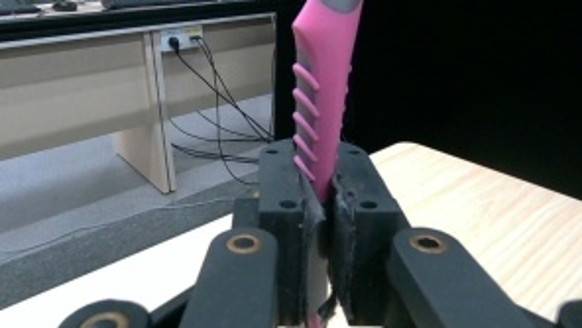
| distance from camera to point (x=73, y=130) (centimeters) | 141 |
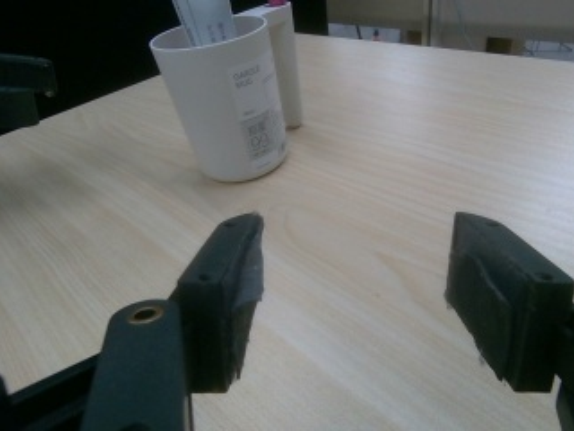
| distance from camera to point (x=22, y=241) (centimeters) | 27 |
